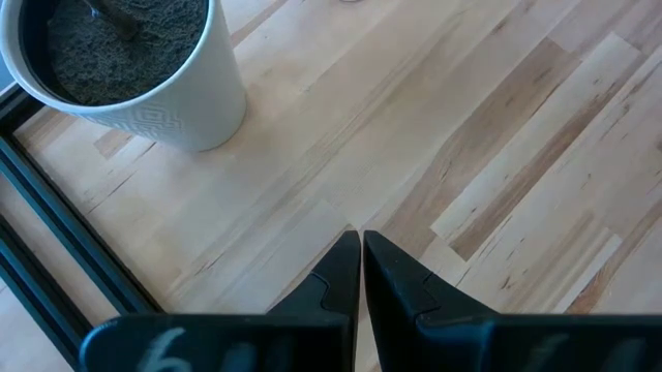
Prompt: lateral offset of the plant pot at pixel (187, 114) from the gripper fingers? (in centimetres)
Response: 11.2 cm to the left

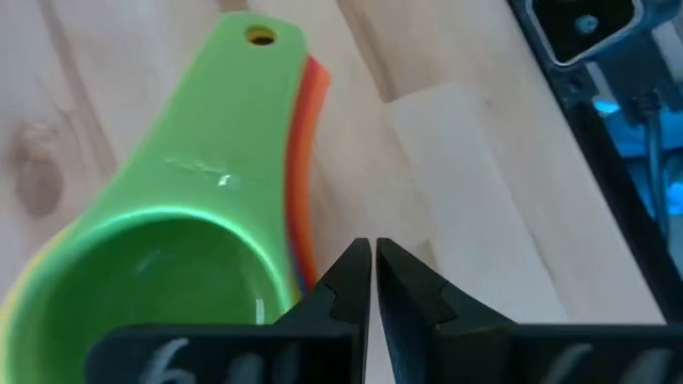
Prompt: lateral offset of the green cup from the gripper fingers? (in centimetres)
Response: 6.3 cm to the left

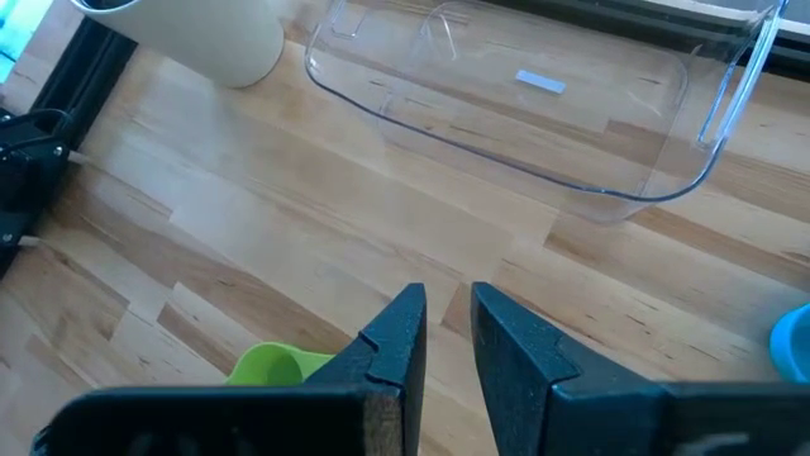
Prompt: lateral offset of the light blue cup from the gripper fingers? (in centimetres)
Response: 20.8 cm to the right

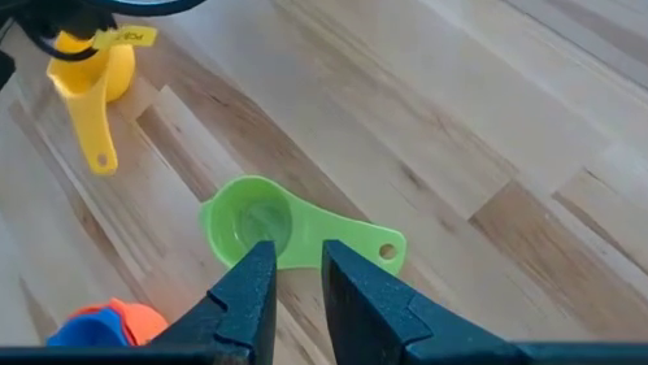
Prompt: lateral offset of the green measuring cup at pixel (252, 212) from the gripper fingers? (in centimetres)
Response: 1.9 cm to the left

